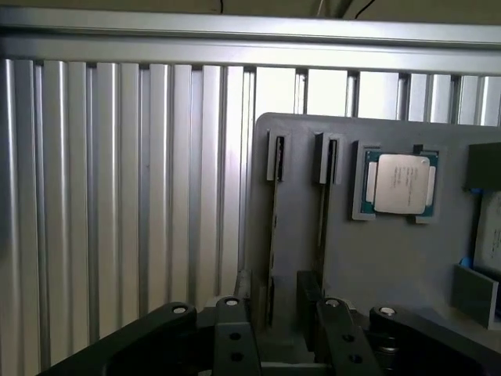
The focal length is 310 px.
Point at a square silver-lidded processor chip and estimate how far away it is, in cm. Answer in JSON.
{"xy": [402, 174], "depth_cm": 21.8}
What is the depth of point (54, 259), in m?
0.243
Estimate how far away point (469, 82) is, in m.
0.236
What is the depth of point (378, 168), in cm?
21.8
